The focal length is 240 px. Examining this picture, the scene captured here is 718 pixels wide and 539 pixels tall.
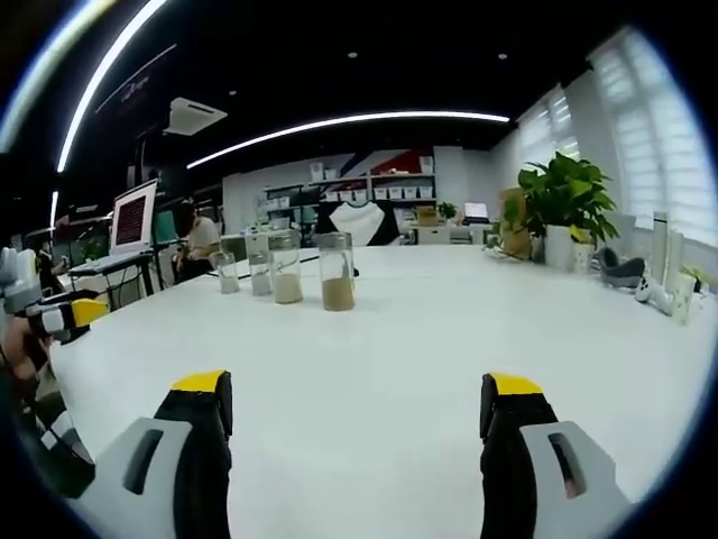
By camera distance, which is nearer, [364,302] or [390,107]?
[364,302]

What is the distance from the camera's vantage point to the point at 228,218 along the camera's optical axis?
5511mm

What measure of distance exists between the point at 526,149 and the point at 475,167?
1.55 meters

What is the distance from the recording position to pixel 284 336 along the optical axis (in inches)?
11.50

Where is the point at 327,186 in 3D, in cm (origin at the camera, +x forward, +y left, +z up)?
(511.7, 68.4, 185.8)

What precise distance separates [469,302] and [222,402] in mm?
381

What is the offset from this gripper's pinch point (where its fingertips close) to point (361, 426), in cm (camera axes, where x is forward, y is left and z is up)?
(1.8, 0.8, -6.0)

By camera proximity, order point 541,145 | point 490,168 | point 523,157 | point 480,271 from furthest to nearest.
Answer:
point 490,168, point 523,157, point 541,145, point 480,271

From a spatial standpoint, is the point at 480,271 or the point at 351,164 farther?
the point at 351,164

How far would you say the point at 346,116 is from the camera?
3195 millimetres

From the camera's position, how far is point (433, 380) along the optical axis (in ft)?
0.63

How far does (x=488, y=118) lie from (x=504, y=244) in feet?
11.36

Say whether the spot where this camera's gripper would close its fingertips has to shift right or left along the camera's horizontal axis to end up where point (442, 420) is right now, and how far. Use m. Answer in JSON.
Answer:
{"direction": "right", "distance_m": 0.053}

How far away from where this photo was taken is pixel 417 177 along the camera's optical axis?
4.59 meters

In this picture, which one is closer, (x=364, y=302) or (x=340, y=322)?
(x=340, y=322)

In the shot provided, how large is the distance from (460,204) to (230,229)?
564.8 cm

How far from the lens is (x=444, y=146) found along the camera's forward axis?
433.0 centimetres

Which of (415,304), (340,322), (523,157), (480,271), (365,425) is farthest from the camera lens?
(523,157)

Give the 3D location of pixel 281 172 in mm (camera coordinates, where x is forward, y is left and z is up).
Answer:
(5220, 1856, 2352)

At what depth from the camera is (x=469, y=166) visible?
13.995 feet

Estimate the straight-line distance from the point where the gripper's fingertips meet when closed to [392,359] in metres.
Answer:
0.11

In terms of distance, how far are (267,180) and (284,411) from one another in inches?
237.62

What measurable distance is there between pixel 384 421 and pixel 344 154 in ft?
18.09

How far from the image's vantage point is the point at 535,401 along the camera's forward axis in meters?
0.06

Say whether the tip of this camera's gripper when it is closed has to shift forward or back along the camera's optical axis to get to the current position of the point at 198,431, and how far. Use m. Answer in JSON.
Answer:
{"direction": "back", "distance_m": 0.075}

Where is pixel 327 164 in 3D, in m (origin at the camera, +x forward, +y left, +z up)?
(5.041, 0.693, 2.400)

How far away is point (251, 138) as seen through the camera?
11.102ft
